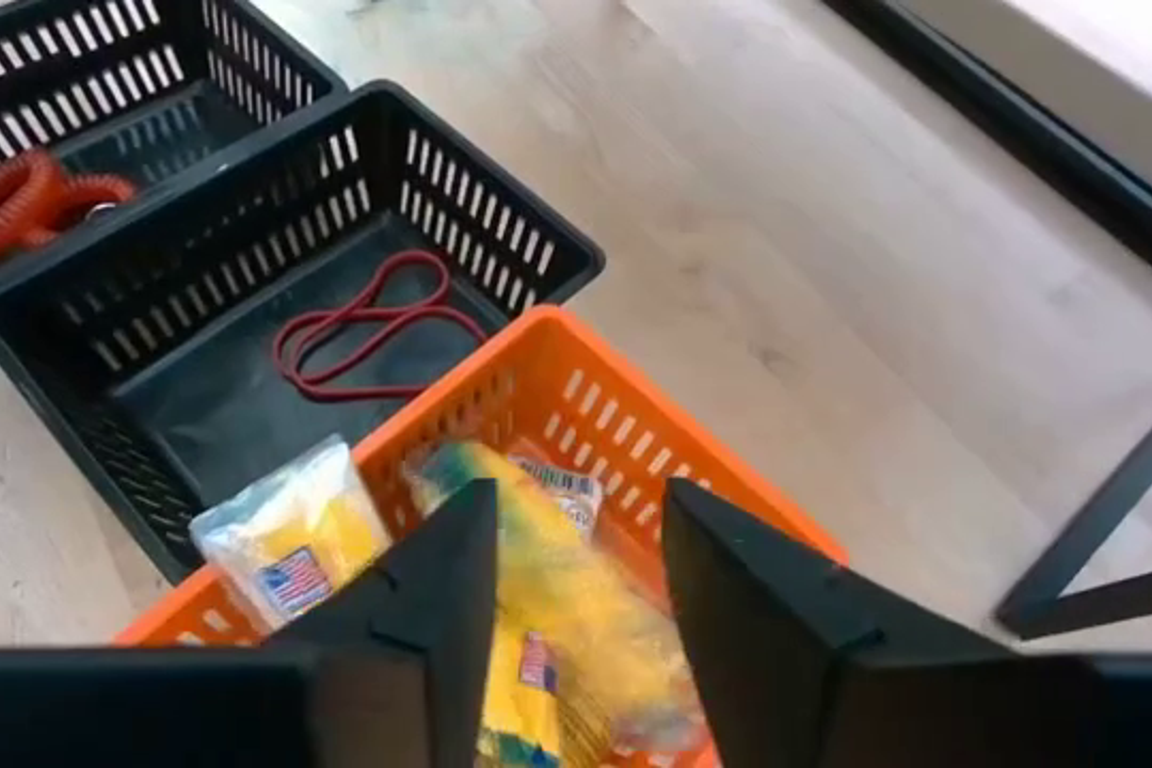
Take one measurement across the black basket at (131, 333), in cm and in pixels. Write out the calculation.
Actual span ≈ 15.4 cm
Edge pixels: (66, 448), (477, 149)
Span in the image = sqrt((477 - 66)^2 + (448 - 149)^2) = 508 px
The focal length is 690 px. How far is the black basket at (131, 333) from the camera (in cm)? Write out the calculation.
Depth = focal length * actual span / span in the image = 690 * 15.4 / 508 = 20.9 cm
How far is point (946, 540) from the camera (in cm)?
24.5
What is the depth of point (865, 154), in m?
0.340
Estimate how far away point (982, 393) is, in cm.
27.8
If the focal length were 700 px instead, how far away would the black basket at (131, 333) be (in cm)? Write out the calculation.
Depth = focal length * actual span / span in the image = 700 * 15.4 / 508 = 21.2 cm
